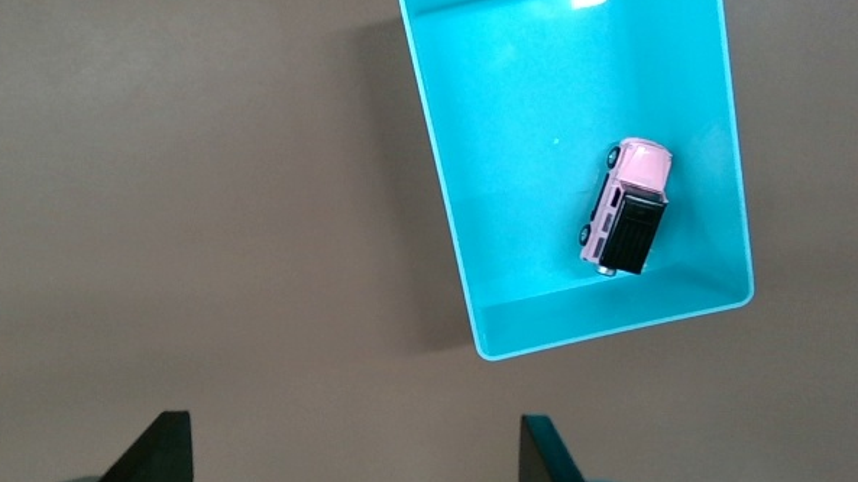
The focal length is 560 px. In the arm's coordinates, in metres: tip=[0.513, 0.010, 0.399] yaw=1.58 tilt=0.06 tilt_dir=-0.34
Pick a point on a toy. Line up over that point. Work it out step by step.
Toy: at (618, 235)
Where the gripper would land: (392, 213)
Offset right in the picture ≈ 0.209 m
Offset up in the picture ≈ -0.014 m
Picture right, in the arm's axes = (cos(yaw), sin(yaw)) = (cos(1.58), sin(1.58)) = (-0.009, 1.000)
Picture up, in the arm's axes = (-sin(yaw), cos(yaw)) = (-1.000, -0.009)
Move = offset right × picture right + offset up × picture up = 0.209 × (-0.009, 1.000) + (-0.014) × (-1.000, -0.009) = (0.012, 0.209) m
New position = tip + move = (0.513, 0.010) + (0.012, 0.209) = (0.525, 0.219) m
Distance to move = √(0.012² + 0.209²) = 0.209 m
Lined up to begin with (within 0.02 m)? 0.209 ≥ 0.02, so no
